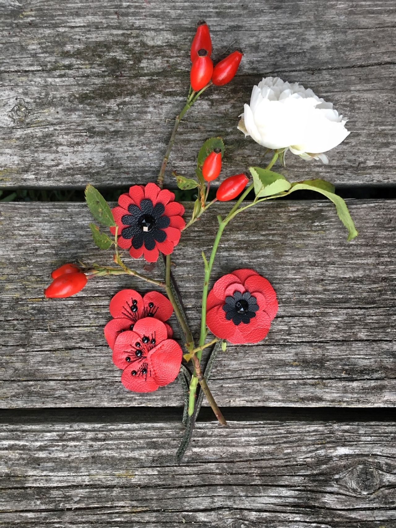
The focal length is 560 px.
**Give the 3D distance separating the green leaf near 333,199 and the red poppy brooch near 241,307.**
8.0 cm.

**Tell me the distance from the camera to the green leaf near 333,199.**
28.6 cm.

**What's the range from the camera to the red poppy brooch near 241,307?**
31.9 cm.

